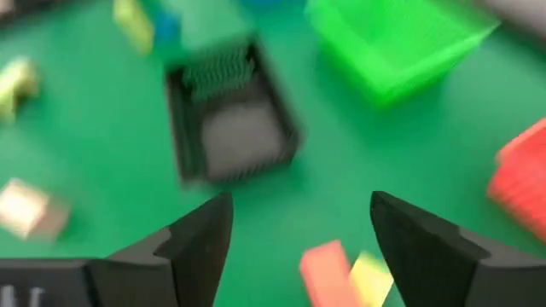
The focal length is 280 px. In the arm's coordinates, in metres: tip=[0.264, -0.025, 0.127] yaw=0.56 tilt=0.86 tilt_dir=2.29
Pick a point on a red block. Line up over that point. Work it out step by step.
Red block: at (324, 270)
Spot straight below the gripper: (316, 247)
Gap right in the picture ≈ 0.004 m
Gap up in the picture ≈ -0.016 m
Picture right, in the arm's axes = (cos(yaw), sin(yaw)) = (cos(0.56), sin(0.56)) = (0.847, 0.531)
Picture up, in the arm's axes = (-sin(yaw), cos(yaw)) = (-0.531, 0.847)
Move = gap right * picture right + gap up * picture up = 0.004 * (0.847, 0.531) + (-0.016) * (-0.531, 0.847) = (0.012, -0.011) m
New position = tip + move = (0.264, -0.025) + (0.012, -0.011) = (0.276, -0.036) m
Distance to move = sqrt(0.012^2 + (-0.011)^2) = 0.016 m
Lined up already (within 0.02 m)? 0.016 < 0.02, so yes
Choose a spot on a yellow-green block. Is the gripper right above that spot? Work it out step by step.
Yellow-green block: at (373, 279)
Spot straight below the gripper: (316, 247)
Gap right in the picture ≈ 0.038 m
Gap up in the picture ≈ -0.022 m
Picture right, in the arm's axes = (cos(yaw), sin(yaw)) = (cos(0.56), sin(0.56)) = (0.847, 0.531)
Picture up, in the arm's axes = (-sin(yaw), cos(yaw)) = (-0.531, 0.847)
Move = gap right * picture right + gap up * picture up = 0.038 * (0.847, 0.531) + (-0.022) * (-0.531, 0.847) = (0.044, 0.002) m
New position = tip + move = (0.264, -0.025) + (0.044, 0.002) = (0.308, -0.023) m
Distance to move = sqrt(0.044^2 + 0.002^2) = 0.044 m
Lined up (within 0.02 m)? 0.044 >= 0.02, so no
